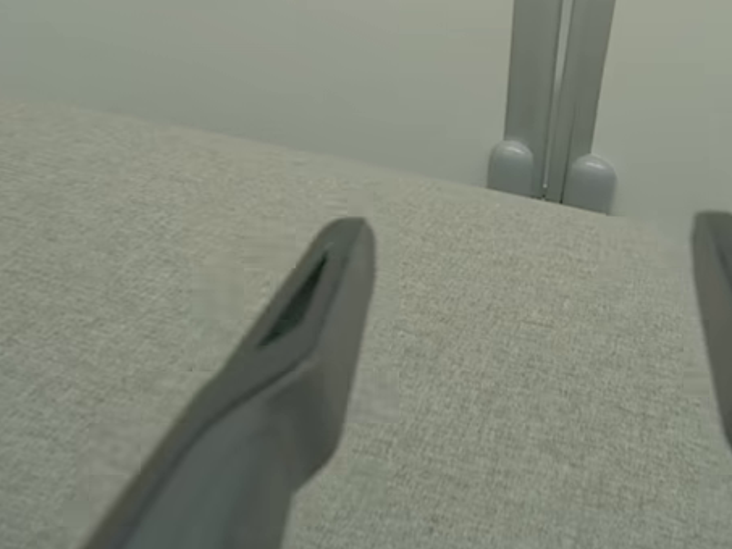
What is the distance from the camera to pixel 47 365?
10.48 inches

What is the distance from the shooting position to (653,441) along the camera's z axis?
9.25 inches

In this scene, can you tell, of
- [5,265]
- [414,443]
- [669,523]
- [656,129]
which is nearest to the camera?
[669,523]

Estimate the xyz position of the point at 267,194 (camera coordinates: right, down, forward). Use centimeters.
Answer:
(-4.1, -3.5, 35.4)

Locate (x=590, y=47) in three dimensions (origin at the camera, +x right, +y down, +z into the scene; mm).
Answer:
(170, -171, 574)

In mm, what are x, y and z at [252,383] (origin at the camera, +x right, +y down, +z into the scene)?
(-11, 11, 86)

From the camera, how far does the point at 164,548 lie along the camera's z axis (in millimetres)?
71

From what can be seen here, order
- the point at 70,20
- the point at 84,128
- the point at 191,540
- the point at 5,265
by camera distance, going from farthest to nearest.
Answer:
the point at 70,20
the point at 84,128
the point at 5,265
the point at 191,540

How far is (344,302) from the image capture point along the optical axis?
98 millimetres

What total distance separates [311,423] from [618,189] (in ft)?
1.936

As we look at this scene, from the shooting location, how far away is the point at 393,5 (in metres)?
0.621

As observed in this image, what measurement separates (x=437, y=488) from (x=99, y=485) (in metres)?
0.089

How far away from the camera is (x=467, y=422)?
0.794 ft

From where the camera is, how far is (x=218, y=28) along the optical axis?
70.0 cm

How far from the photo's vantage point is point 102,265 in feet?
1.007

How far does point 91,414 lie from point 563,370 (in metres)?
0.142

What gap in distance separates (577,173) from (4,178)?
424 millimetres

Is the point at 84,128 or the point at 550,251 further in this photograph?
the point at 84,128

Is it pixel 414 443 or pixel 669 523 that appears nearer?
pixel 669 523

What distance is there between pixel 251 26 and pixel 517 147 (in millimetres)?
251

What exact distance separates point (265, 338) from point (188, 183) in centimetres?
28.2

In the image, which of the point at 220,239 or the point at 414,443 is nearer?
the point at 414,443

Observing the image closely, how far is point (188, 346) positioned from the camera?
27.1 cm
